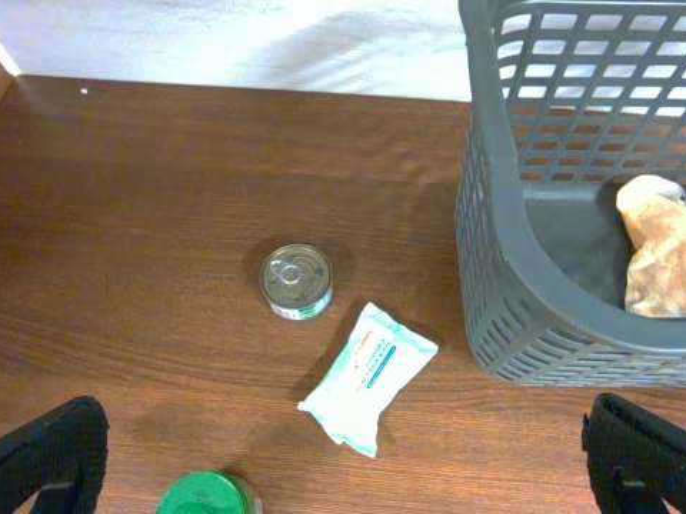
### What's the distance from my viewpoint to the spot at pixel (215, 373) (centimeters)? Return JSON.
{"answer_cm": 47.3}

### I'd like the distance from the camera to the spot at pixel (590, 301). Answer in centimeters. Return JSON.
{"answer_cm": 20.6}

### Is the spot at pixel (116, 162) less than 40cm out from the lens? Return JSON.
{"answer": false}

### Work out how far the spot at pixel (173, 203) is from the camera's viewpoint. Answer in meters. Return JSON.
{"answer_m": 0.572}

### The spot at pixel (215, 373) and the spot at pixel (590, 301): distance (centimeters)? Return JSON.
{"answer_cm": 37.3}

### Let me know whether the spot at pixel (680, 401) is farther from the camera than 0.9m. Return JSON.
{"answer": false}

